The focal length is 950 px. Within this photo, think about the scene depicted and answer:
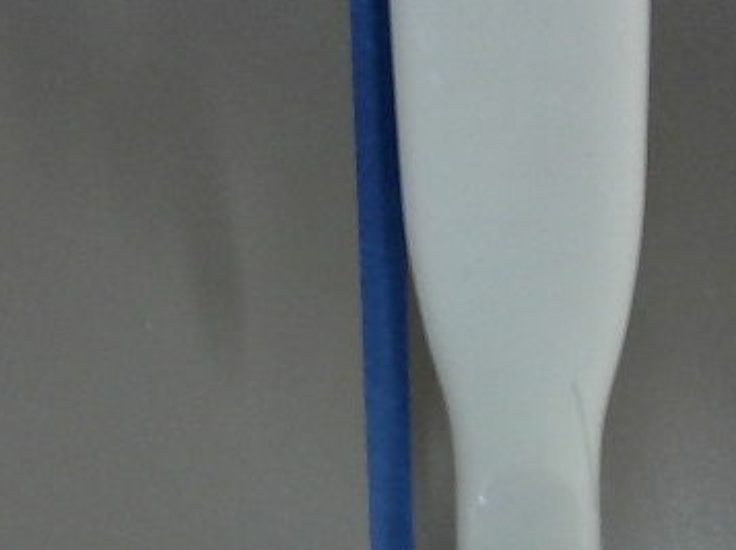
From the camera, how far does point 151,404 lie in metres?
0.224

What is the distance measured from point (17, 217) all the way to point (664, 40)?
14.5 centimetres

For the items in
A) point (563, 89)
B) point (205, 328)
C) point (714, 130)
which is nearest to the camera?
point (563, 89)

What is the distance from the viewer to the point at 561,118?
0.537 ft

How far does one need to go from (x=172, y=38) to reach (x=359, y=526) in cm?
11.8

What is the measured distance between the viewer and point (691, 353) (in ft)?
0.675

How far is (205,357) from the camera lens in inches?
8.63

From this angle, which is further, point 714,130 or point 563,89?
point 714,130

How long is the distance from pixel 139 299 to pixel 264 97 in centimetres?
5.4

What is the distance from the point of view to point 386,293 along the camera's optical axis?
210 mm

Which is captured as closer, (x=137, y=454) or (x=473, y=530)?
(x=473, y=530)

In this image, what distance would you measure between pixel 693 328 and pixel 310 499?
9.5 centimetres

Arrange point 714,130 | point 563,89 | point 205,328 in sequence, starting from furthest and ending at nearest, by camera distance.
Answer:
point 205,328 > point 714,130 > point 563,89

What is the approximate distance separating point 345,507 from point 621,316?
0.086 metres

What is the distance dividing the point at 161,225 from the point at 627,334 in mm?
105

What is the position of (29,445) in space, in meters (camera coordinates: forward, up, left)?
(0.230, -0.040, 0.079)

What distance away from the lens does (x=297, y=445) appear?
0.727 feet

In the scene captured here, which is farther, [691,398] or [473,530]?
[691,398]

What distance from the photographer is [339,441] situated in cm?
22.0

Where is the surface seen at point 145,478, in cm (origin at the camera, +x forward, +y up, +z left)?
(22.8, -4.8, 5.2)

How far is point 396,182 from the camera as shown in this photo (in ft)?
0.669

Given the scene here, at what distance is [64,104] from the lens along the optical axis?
209 millimetres

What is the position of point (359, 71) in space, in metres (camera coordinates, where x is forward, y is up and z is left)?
(0.200, 0.043, 0.002)
